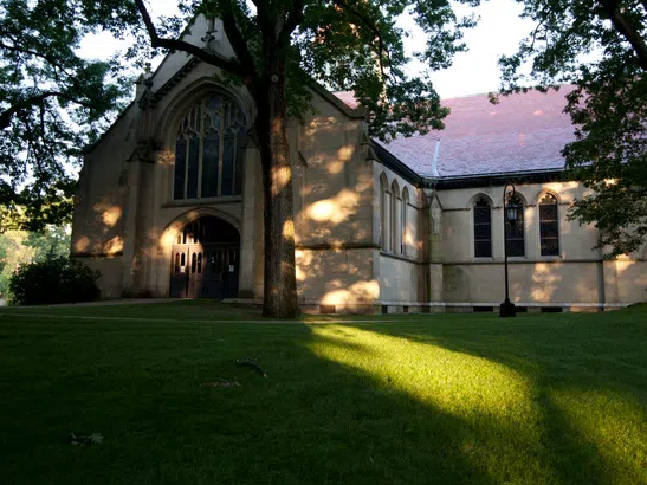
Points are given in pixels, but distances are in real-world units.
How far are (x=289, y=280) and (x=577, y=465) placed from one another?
13775 mm

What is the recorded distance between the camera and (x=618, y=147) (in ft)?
63.1

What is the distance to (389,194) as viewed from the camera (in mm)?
26537

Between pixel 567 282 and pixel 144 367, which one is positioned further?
pixel 567 282

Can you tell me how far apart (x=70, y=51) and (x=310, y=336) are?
68.3 feet

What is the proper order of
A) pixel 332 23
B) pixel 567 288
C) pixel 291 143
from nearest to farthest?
1. pixel 332 23
2. pixel 291 143
3. pixel 567 288

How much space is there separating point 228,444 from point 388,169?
22.4 metres

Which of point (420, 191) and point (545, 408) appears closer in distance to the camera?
point (545, 408)

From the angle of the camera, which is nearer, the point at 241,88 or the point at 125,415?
the point at 125,415

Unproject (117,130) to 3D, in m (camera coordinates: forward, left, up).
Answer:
(29.26, 9.82, 5.36)

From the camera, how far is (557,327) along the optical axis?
12.6 m

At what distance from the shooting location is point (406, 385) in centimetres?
607

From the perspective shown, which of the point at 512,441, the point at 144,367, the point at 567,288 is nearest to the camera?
the point at 512,441

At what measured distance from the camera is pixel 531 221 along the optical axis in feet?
97.3

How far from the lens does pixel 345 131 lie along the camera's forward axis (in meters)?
24.1

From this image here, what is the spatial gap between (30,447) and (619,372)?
20.1 ft

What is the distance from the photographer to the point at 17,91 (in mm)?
25344

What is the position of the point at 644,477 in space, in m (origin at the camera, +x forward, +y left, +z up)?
(3.92, -2.08, -1.52)

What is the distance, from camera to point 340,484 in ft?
12.5

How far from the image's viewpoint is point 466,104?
37156 mm

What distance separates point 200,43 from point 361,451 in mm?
27451

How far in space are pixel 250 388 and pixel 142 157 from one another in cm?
2319

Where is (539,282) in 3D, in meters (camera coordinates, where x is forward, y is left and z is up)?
(29.37, -10.58, -1.93)
